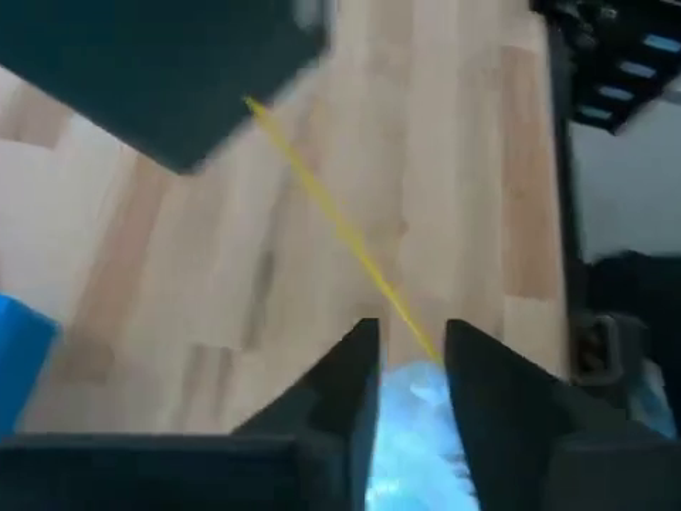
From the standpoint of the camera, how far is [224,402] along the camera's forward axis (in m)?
0.307

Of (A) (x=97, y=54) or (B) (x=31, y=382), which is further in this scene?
(B) (x=31, y=382)

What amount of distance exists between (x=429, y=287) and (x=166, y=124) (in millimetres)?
234

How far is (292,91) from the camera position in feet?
1.351

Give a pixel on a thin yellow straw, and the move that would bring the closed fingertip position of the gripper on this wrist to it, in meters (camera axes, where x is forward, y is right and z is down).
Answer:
(324, 200), offset (0.265, -0.029, -0.064)

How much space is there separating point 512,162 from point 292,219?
0.212 metres

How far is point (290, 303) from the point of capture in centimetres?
33.8

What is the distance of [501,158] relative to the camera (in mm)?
417

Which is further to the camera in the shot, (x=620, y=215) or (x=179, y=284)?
(x=620, y=215)

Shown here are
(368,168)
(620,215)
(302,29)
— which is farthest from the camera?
(620,215)

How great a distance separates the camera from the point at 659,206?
142.8cm

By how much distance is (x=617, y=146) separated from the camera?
1.506 meters

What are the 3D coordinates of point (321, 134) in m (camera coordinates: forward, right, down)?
(0.398, -0.016, -0.104)

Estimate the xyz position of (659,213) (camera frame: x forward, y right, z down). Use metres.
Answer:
(1.417, 1.032, -0.136)

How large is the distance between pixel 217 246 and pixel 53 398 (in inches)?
5.53

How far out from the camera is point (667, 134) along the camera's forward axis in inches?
61.72

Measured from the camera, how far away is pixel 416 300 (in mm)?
352

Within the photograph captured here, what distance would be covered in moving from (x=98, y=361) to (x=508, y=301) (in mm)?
300
